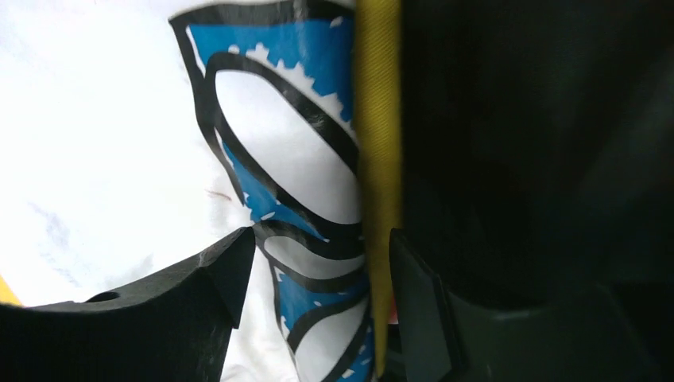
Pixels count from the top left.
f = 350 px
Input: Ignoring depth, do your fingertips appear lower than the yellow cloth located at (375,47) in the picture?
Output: yes
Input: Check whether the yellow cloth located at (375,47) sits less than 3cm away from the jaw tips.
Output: no
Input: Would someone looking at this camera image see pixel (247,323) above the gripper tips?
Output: no
